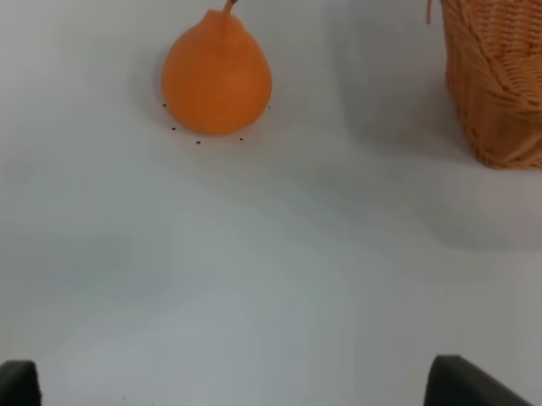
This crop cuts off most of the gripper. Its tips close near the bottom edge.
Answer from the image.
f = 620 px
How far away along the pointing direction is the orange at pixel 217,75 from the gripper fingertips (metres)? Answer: The orange at pixel 217,75 is 0.353 m ahead.
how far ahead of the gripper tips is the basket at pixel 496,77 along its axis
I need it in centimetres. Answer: About 30.3 cm.
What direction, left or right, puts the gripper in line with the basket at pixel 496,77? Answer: The answer is right.
